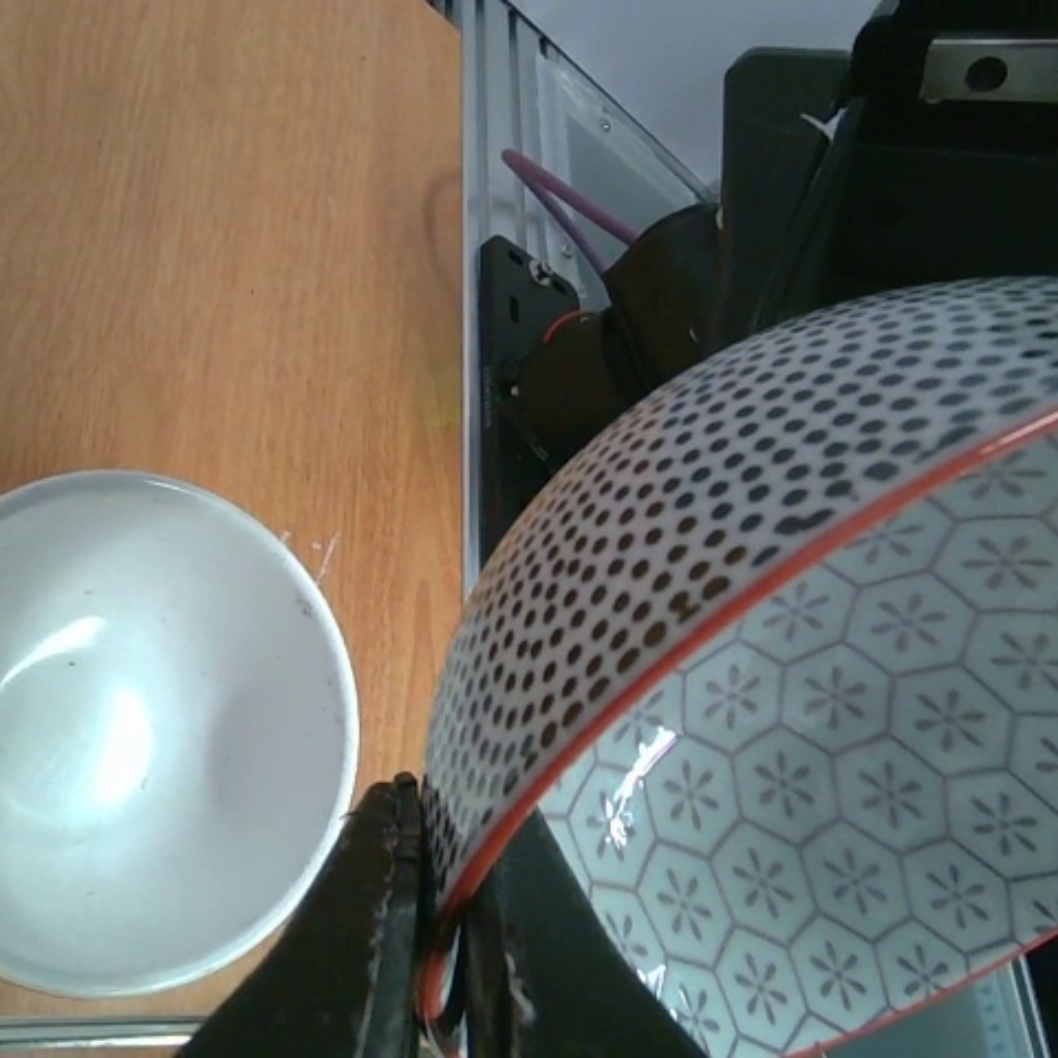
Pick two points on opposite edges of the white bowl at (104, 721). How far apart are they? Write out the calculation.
True size ≈ 11.3 cm
Edge pixels: (105, 472), (105, 995)
Size in the image = 995 - 472 = 523 px
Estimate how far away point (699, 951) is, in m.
0.133
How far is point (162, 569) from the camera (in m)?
0.236
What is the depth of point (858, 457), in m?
0.066
